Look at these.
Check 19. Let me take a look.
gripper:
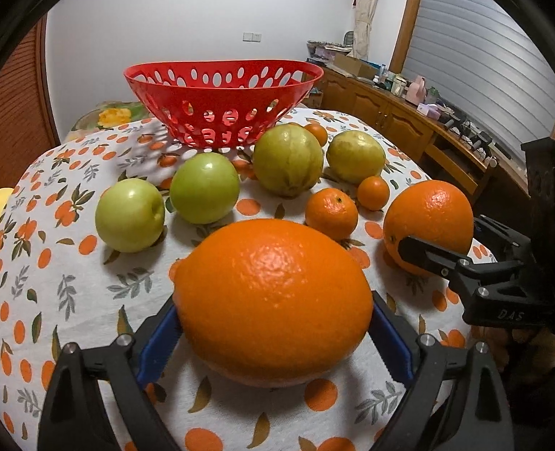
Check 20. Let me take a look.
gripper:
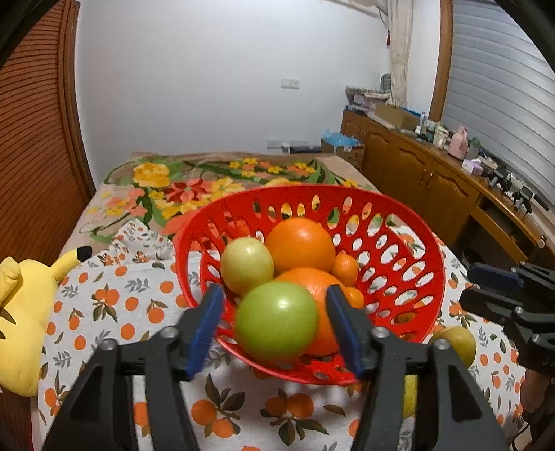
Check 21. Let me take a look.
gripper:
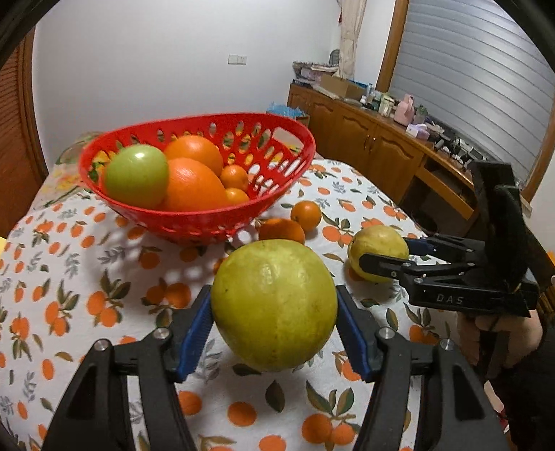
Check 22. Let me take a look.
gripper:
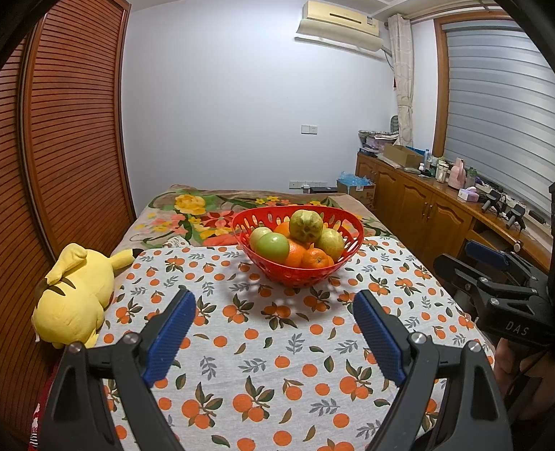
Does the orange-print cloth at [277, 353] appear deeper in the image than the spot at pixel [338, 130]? no
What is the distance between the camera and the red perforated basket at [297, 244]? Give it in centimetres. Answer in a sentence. The red perforated basket at [297, 244] lies at roughly 38.0 cm from the camera.
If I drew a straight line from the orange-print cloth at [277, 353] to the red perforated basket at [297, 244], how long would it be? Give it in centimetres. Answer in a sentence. The red perforated basket at [297, 244] lies at a distance from the orange-print cloth at [277, 353] of about 18.3 cm.
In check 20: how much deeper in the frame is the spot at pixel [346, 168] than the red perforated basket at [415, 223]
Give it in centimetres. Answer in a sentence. The spot at pixel [346, 168] sits deeper in the scene than the red perforated basket at [415, 223], by 105.2 cm.
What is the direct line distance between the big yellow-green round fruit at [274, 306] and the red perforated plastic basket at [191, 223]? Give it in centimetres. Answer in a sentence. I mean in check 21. A string stretched from the big yellow-green round fruit at [274, 306] to the red perforated plastic basket at [191, 223] would measure 8.8 cm.
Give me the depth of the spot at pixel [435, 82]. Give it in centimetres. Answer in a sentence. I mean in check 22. The spot at pixel [435, 82] appears at a camera distance of 133.9 cm.
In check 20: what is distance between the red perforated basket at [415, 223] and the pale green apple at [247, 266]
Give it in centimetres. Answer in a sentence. Measured point to point, the red perforated basket at [415, 223] and the pale green apple at [247, 266] are 18.7 cm apart.
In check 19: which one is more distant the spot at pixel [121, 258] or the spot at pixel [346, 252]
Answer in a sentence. Of the two, the spot at pixel [121, 258] and the spot at pixel [346, 252], the farther is the spot at pixel [121, 258].
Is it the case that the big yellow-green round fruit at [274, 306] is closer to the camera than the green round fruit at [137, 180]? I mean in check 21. yes
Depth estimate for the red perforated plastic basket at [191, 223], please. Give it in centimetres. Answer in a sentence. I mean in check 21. Along the camera's viewing axis, the red perforated plastic basket at [191, 223] is 14.2 cm out.
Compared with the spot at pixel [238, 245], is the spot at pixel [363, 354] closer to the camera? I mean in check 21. yes
